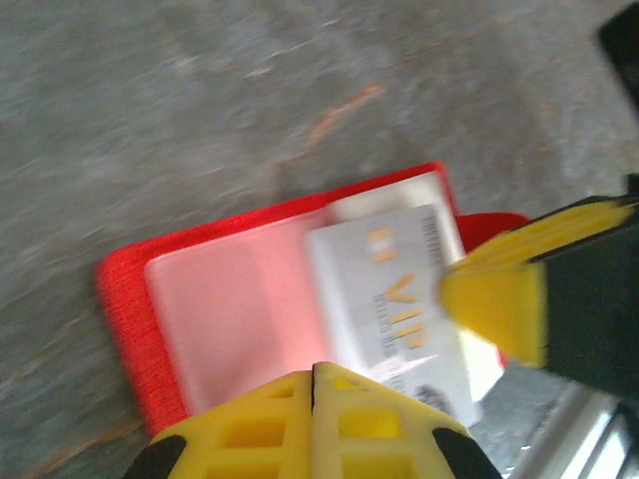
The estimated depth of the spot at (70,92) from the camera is 102 mm.
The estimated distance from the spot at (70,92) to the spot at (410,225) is 113 mm.
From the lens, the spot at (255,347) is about 114 mm away.
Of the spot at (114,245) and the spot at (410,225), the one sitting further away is the spot at (410,225).
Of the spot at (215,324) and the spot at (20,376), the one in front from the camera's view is the spot at (20,376).
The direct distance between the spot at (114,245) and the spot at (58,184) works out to 20 mm.
